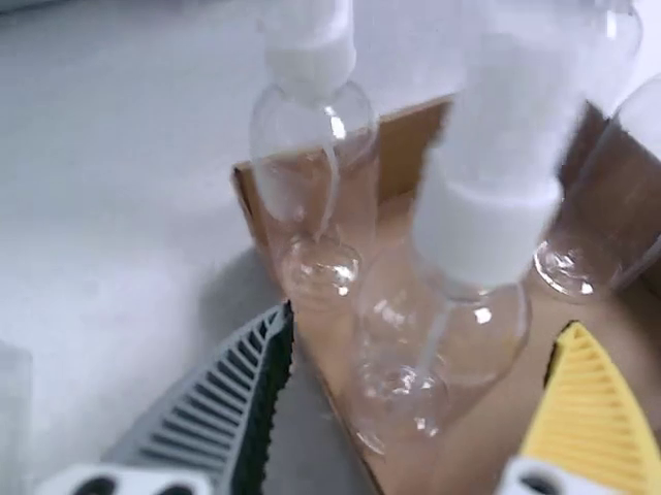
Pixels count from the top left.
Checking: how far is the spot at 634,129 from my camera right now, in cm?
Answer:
15
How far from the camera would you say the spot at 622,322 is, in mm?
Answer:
200
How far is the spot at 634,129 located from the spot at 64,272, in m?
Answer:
0.24
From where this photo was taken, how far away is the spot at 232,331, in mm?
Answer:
203
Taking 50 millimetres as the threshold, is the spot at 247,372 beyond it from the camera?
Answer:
yes
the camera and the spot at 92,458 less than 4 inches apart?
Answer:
no
